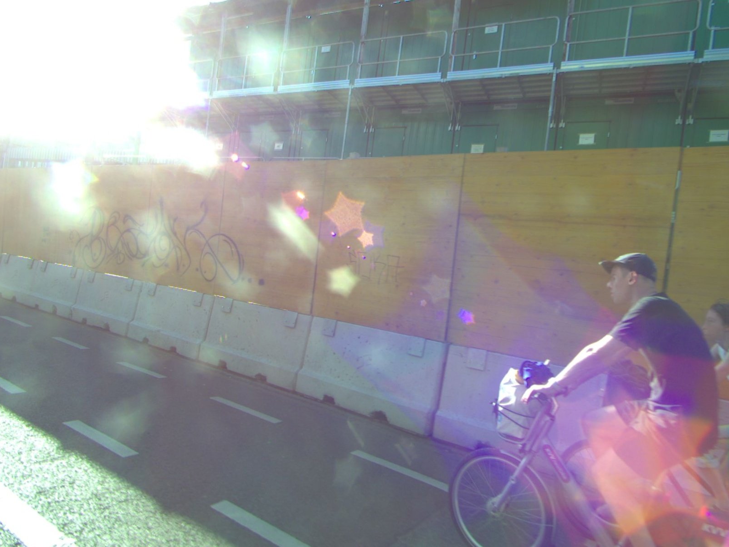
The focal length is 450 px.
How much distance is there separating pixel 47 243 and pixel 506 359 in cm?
1038

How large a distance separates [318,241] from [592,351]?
140 inches

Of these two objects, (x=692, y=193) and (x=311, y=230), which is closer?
(x=692, y=193)

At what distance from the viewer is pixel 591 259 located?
13.6ft

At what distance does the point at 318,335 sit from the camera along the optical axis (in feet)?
19.5

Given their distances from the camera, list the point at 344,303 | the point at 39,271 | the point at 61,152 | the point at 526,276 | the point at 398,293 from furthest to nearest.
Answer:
the point at 61,152 → the point at 39,271 → the point at 344,303 → the point at 398,293 → the point at 526,276

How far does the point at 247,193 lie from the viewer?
6.88 metres

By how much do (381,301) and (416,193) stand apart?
4.29ft

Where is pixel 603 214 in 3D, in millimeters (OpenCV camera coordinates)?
(2247, -530, 4103)

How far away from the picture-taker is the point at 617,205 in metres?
4.03

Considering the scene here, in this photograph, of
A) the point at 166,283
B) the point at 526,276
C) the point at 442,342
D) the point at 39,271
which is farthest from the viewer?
the point at 39,271

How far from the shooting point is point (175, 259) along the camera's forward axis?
781 centimetres

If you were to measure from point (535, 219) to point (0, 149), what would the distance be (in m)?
91.2

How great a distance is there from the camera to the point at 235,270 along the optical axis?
695 cm

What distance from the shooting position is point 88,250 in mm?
9343

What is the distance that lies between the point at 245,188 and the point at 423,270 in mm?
3251

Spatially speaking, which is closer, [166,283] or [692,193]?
[692,193]

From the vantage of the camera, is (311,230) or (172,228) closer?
(311,230)

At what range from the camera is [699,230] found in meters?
3.66

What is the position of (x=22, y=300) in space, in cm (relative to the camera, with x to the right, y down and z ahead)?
(-760, 58, 1055)

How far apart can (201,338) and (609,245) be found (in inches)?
229

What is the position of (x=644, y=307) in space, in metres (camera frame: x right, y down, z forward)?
(1.47, 0.17, 2.26)

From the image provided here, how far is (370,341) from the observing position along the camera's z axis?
5443 mm
